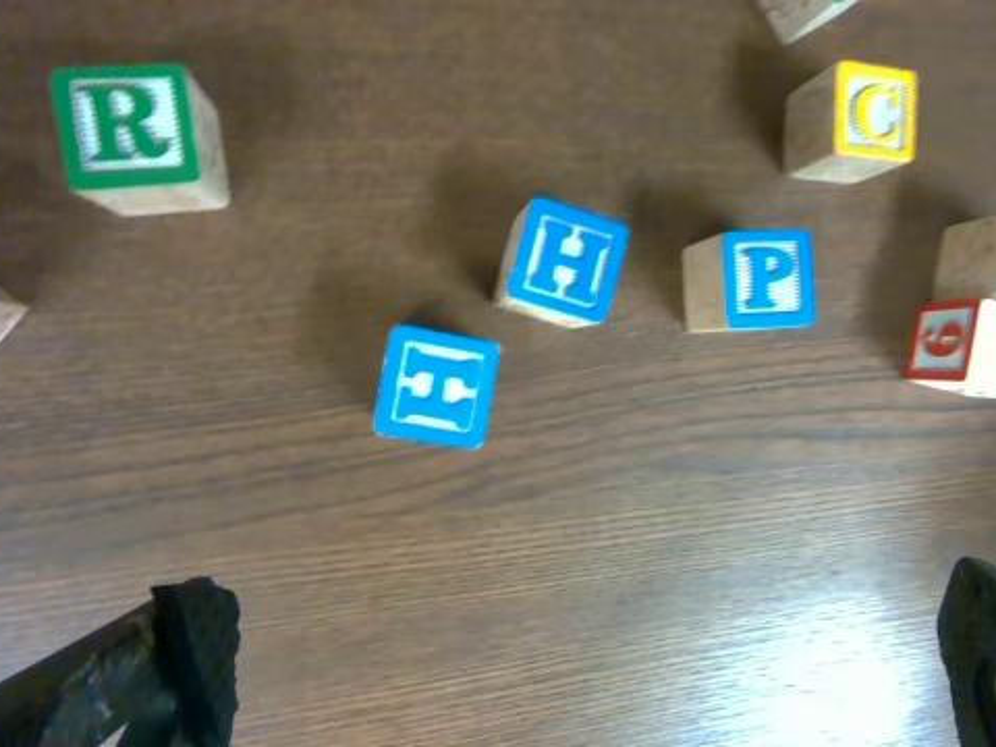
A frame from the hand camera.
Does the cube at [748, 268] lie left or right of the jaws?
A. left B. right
B. right
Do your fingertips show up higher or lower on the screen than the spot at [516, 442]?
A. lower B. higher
A. lower
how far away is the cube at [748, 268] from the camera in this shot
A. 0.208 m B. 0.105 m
A. 0.208 m
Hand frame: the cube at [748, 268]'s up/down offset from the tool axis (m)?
Up: 0.010 m.
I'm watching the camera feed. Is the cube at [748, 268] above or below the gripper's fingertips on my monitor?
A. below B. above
B. above
